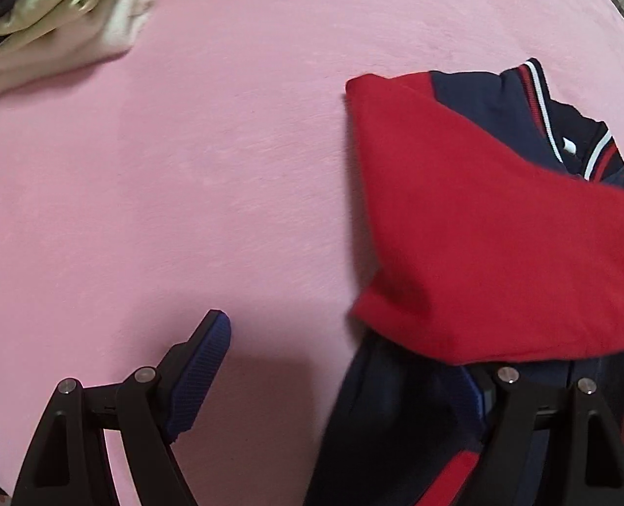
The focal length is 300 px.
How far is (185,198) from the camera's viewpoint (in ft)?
0.502

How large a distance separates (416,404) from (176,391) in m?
0.109

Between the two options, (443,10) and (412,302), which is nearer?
(412,302)

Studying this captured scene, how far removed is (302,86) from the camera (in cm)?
17.1

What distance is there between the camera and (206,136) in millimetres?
160

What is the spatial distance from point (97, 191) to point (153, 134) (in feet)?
0.168

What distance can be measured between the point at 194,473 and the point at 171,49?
11.14 inches

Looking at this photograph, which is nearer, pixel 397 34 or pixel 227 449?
pixel 227 449

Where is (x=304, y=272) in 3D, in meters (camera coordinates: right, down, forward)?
(-0.004, 0.010, 0.150)

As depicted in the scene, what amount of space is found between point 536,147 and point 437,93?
0.255ft

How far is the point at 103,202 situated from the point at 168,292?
0.072m

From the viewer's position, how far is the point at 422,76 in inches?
6.56

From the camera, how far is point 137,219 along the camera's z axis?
14.9 cm

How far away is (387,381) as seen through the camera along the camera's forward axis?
0.441ft

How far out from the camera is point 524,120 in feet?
0.504

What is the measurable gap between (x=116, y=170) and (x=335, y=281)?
0.148 metres

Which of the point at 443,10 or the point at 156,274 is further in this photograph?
the point at 443,10

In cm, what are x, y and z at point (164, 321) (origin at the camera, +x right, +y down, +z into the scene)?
(-7.6, 3.7, 14.1)

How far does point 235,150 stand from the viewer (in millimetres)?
160

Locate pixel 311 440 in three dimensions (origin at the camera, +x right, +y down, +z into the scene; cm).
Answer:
(-0.1, 9.7, 13.4)

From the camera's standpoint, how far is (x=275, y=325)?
0.145m
